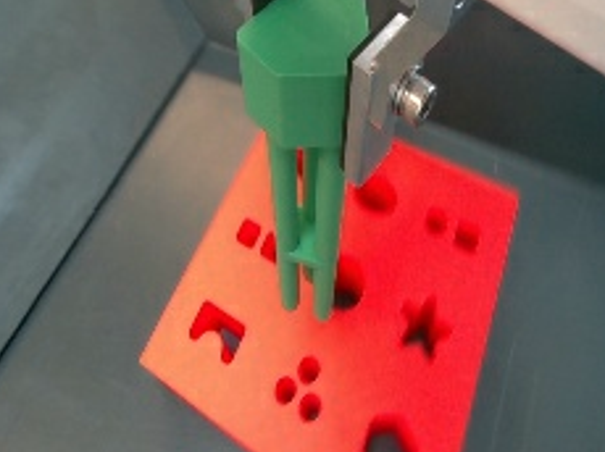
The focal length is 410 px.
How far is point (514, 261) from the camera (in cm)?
36.4
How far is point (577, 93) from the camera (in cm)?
34.5
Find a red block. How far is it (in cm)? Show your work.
Position in the image: (364, 411)
Edges: (177, 292), (479, 362)
Apparent size = sqrt((479 - 177)^2 + (362 - 292)^2) = 310 px
Physical size ≈ 23.3 cm
Distance from the camera = focal length * physical size / apparent size = 410 * 23.3 / 310 = 30.8 cm
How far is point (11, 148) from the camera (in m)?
0.400
